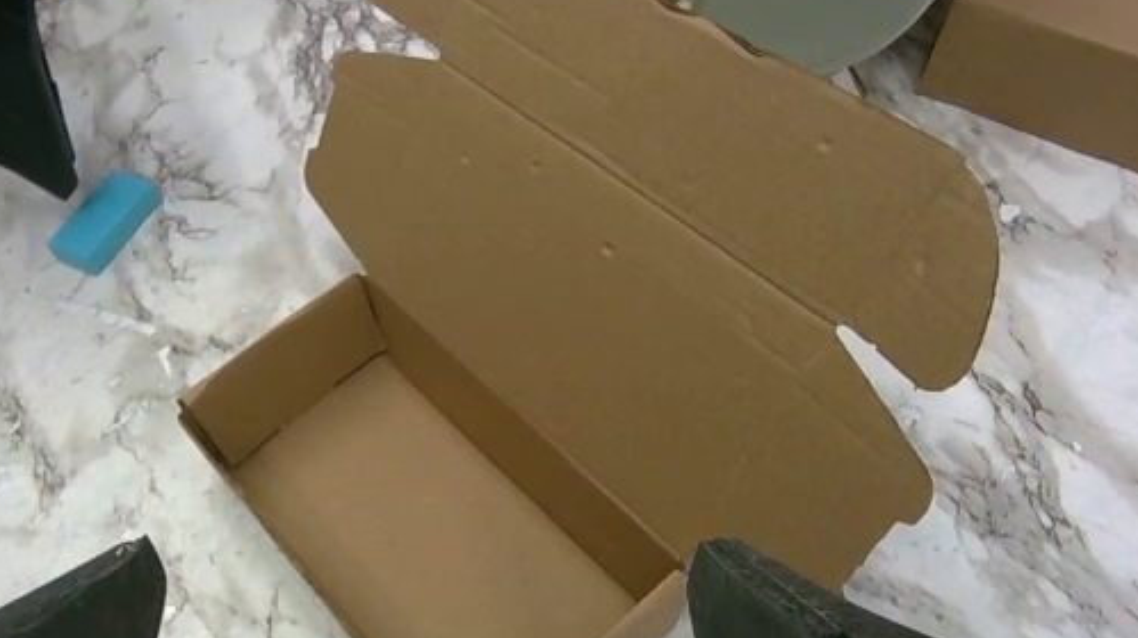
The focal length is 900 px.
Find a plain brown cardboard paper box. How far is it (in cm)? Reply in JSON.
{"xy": [614, 219], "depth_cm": 28.0}
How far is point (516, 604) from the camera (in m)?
0.34
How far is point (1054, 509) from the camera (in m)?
0.33
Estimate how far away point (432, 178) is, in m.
0.33
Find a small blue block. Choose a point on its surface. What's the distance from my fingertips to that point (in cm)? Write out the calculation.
Where the fingertips would meet: at (423, 556), depth ≈ 14.9 cm
Small blue block: at (112, 213), depth ≈ 46.9 cm
Ahead = object depth - fingertip depth = 46.9 - 14.9 = 32.0 cm
Right of the fingertips ≈ -17.8 cm
Down from the fingertips ≈ -14.1 cm
Straight-line distance = √(ahead² + right² + down²) = √(32.0² + (-17.8)² + (-14.1)²) = 39.2 cm
